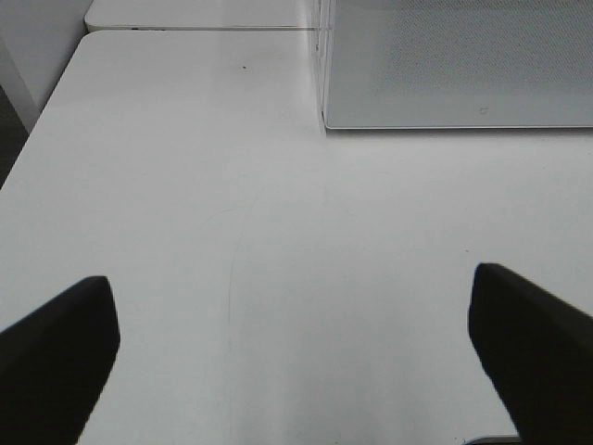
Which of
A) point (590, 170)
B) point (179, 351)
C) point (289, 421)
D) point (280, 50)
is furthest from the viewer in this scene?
point (280, 50)

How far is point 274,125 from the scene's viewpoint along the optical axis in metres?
0.553

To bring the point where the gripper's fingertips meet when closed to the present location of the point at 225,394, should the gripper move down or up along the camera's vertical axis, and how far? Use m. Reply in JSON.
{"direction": "down", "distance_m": 0.113}

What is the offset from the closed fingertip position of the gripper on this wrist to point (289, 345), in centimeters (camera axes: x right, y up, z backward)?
(-0.4, -8.5, -25.2)

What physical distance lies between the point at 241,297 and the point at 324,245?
0.094m

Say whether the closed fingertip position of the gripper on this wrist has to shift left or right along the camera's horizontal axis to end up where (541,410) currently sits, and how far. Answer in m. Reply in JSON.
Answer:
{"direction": "right", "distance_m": 0.050}

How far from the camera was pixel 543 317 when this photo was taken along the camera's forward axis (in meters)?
0.091

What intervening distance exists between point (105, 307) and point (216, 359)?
26.9cm

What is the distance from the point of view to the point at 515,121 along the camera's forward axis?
522mm

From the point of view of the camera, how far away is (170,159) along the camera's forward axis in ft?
1.689

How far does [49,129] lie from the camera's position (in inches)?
21.60

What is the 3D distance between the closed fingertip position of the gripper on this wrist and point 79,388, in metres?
0.052

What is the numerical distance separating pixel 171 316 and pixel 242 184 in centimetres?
16.0

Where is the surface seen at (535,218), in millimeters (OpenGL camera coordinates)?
(238, -16, -457)

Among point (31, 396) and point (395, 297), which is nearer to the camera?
point (31, 396)

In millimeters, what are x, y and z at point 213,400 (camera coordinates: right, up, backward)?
(-61, -148, -345)

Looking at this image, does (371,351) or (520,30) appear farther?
(520,30)

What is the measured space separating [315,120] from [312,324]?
0.267 metres

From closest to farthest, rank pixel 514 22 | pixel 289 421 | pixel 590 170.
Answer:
pixel 289 421
pixel 514 22
pixel 590 170

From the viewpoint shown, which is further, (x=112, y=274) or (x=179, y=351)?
(x=112, y=274)

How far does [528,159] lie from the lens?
0.511 meters

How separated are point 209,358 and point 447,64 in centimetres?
35.7

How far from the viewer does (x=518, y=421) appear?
102 millimetres

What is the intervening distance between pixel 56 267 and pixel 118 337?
34.3 cm

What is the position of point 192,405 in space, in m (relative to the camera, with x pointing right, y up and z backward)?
(-0.076, -0.151, -0.342)

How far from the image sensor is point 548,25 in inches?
16.96

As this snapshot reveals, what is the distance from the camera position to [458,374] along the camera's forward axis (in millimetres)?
358
